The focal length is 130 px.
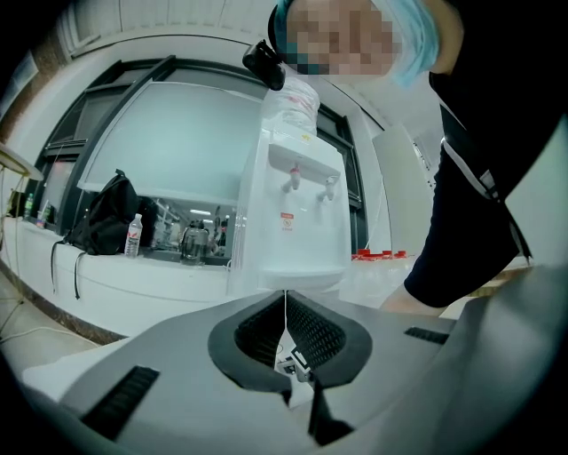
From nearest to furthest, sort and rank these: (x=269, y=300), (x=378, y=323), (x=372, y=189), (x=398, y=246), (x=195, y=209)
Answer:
(x=378, y=323), (x=269, y=300), (x=195, y=209), (x=398, y=246), (x=372, y=189)

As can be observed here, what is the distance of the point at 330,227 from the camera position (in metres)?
0.361

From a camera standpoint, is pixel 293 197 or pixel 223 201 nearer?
pixel 293 197

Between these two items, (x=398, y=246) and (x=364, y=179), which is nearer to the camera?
(x=398, y=246)

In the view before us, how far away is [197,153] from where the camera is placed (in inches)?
31.74

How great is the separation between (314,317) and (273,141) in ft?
1.107

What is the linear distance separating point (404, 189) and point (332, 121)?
141.9 centimetres

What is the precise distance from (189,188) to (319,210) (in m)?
0.855

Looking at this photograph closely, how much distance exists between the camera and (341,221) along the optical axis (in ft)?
1.210

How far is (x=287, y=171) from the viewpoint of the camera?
1.040 feet

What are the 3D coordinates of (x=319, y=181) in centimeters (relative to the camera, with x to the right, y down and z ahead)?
(9.9, -12.9, 36.3)

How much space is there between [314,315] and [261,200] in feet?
0.745

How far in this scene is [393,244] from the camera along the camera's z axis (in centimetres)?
113.6

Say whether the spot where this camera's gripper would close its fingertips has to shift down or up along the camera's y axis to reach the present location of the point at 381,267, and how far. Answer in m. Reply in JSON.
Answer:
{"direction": "down", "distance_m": 0.148}

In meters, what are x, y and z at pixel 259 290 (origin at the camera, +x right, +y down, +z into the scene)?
(-0.046, 0.119, 0.236)

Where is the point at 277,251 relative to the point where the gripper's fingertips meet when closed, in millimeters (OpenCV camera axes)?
(-22, 0, 175)

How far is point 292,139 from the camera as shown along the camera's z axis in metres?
0.310

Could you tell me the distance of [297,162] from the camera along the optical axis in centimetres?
32.4

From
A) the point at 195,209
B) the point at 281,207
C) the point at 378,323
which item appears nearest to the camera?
the point at 378,323

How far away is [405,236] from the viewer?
1046 mm

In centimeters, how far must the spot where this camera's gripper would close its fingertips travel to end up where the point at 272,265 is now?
17.0

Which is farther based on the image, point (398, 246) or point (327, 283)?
point (398, 246)

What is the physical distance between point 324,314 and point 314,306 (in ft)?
0.036

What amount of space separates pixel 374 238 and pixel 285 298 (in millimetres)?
1550

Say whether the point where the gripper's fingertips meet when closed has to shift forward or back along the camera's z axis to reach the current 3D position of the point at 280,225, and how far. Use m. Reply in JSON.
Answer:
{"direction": "forward", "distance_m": 0.187}

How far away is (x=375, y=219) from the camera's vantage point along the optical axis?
1.307m

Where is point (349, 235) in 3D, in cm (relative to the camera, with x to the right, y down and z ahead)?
(18.8, 2.3, 36.5)
